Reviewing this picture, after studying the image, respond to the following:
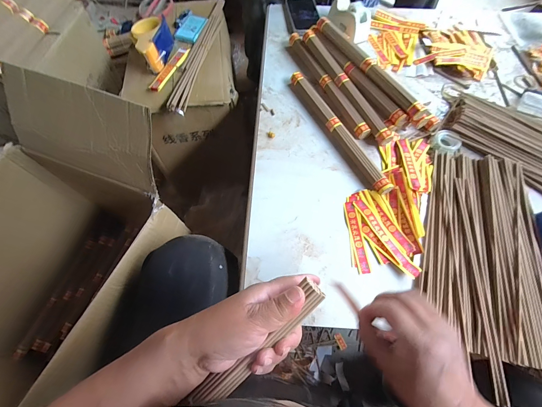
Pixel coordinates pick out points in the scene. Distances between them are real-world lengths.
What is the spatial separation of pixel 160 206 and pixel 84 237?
436 millimetres

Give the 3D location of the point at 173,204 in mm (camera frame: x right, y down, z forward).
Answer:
(-347, 2, 919)

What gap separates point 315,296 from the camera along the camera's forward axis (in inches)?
9.17

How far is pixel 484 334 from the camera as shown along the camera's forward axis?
351 mm

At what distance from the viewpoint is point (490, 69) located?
605mm

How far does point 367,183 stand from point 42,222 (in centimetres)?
75.7

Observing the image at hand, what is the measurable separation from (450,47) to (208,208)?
0.720 m

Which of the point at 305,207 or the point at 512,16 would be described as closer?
the point at 305,207

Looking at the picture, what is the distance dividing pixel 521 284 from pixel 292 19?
2.341ft

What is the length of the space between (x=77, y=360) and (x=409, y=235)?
0.534m

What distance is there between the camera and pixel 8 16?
0.570m

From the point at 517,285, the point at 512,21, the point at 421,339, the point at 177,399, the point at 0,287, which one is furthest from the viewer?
the point at 512,21

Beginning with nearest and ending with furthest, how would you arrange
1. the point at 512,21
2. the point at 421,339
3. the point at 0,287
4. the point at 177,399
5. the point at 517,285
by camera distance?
1. the point at 421,339
2. the point at 177,399
3. the point at 517,285
4. the point at 0,287
5. the point at 512,21

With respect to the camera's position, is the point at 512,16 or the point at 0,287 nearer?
the point at 0,287

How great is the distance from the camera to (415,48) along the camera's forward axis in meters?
0.620

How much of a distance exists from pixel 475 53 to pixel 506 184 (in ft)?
1.187

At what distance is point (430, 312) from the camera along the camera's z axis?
0.788ft

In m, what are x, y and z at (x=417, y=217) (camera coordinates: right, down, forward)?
(0.240, 0.022, 0.432)

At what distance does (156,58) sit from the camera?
600 millimetres

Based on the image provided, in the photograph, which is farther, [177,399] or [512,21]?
[512,21]

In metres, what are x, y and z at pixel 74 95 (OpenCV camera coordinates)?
(-0.320, -0.176, 0.419)

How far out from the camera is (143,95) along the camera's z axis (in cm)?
60.3

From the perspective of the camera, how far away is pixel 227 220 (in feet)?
2.398
